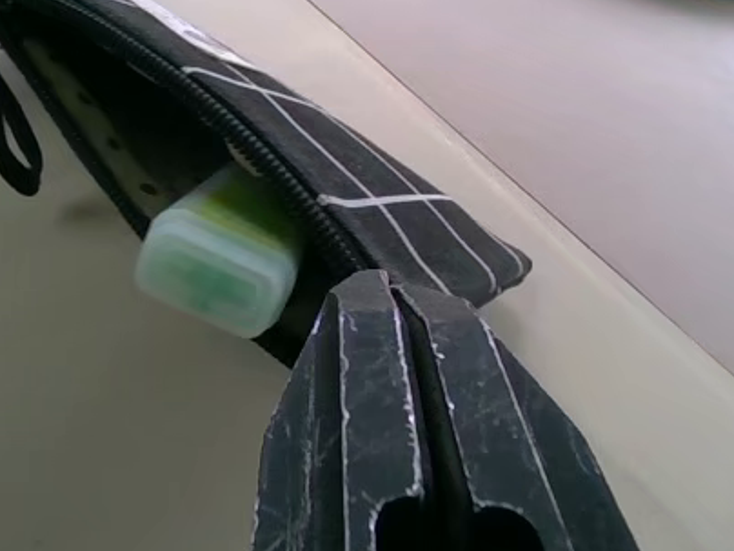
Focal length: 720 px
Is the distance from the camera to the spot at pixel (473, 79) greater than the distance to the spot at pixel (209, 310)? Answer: Yes.
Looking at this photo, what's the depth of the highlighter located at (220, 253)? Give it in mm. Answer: 125
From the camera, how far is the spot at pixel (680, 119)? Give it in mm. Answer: 286
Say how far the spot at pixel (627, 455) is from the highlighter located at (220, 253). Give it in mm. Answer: 142
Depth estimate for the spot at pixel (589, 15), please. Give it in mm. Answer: 312
